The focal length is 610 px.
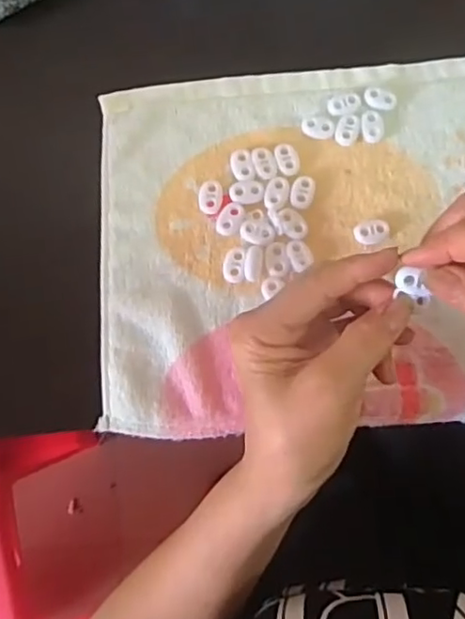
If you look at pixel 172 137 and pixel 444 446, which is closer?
pixel 172 137

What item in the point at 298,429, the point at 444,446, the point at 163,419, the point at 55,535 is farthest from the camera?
the point at 55,535

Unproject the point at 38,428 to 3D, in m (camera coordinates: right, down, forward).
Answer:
(-0.174, 0.104, 0.561)

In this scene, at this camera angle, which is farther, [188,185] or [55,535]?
[55,535]

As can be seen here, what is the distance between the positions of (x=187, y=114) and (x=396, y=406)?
0.753ft

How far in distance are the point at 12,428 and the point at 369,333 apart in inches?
14.67

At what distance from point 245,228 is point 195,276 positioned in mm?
44

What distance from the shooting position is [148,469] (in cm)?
115.6

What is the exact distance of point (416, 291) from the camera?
29.7 cm

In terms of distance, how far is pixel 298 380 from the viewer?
28.5 centimetres

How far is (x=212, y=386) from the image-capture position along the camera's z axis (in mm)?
369

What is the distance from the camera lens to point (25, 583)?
1.079m

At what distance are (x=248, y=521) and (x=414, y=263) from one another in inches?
5.95

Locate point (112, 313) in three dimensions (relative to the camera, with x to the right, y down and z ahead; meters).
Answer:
(-0.074, 0.001, 0.381)

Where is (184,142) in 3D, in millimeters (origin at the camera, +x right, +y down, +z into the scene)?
(-32, -111, 395)

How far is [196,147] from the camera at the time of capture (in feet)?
1.295

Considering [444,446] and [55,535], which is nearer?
[444,446]

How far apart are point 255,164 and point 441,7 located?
209 millimetres

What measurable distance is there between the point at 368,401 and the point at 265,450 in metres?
0.099

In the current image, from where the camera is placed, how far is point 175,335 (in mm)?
373

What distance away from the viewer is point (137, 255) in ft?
1.264

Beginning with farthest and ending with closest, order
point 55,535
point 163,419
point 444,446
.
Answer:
point 55,535, point 444,446, point 163,419

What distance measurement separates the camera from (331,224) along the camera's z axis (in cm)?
38.5
